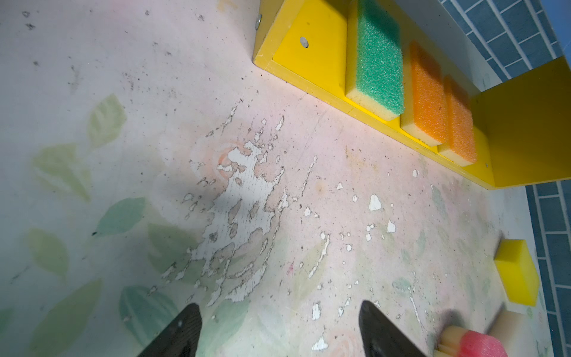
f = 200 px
In this photo, the way the orange-topped sponge at [459, 149] must go, left or right, to reach the green-topped sponge at [373, 83] is left.
Sliding the orange-topped sponge at [459, 149] over to the green-topped sponge at [373, 83] would move it in the image in this vertical direction: up.
